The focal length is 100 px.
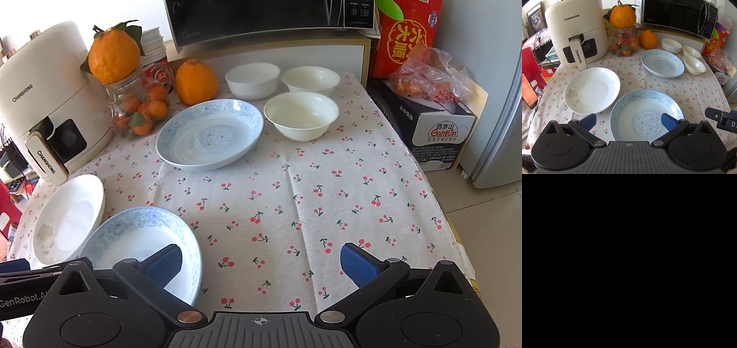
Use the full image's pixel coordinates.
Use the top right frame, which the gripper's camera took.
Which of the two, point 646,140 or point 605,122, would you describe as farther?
point 605,122

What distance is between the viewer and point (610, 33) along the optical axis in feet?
1.465

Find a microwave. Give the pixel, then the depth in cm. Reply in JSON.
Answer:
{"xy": [676, 14], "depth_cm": 35.7}

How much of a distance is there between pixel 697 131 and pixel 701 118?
251 millimetres

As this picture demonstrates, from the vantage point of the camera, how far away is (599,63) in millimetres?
380

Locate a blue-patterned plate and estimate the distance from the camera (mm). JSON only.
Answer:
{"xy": [646, 114], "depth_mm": 250}

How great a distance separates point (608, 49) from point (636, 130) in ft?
1.303

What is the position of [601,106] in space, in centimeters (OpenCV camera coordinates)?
(-7.3, 4.0, 26.0)

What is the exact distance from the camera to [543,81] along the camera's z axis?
36.9 centimetres

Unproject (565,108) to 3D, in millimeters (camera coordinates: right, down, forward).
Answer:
(-194, 52, 261)

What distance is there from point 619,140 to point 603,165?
16.8 cm

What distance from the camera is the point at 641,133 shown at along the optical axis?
0.219 m

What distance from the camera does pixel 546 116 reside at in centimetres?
23.6

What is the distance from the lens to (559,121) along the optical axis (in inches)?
9.14

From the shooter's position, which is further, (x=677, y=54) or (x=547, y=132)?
(x=677, y=54)

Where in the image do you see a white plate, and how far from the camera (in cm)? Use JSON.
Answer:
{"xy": [592, 90], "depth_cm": 29.9}

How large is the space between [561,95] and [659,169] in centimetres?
35.2

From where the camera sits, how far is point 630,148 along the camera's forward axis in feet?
0.182

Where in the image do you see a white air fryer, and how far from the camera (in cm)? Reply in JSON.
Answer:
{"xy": [575, 33], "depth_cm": 26.2}

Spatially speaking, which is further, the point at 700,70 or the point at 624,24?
the point at 700,70

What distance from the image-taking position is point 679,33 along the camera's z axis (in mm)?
481

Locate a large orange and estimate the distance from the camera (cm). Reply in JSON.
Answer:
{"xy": [647, 39], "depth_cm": 41.6}
